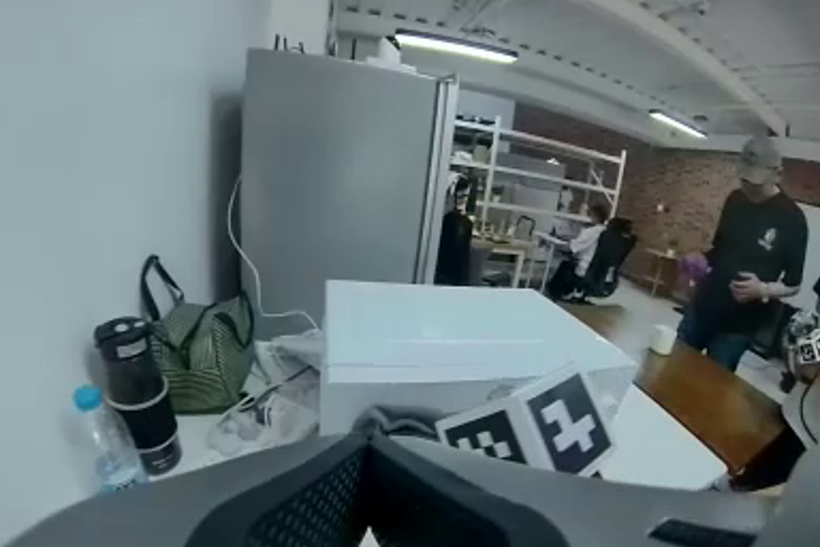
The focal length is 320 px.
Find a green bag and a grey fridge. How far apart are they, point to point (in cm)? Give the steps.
Green bag: at (199, 347), depth: about 51.0 cm
Grey fridge: at (342, 142), depth: about 79.6 cm
Difference in the image plane: about 50.5 cm
Depth difference = 79.6 - 51.0 = 28.6 cm
Distance = sqrt(difference in the image plane^2 + depth difference^2) = sqrt(50.5^2 + 28.6^2) = 58.0 cm
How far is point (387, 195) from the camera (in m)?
0.850
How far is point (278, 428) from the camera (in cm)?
49.8
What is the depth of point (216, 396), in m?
0.513
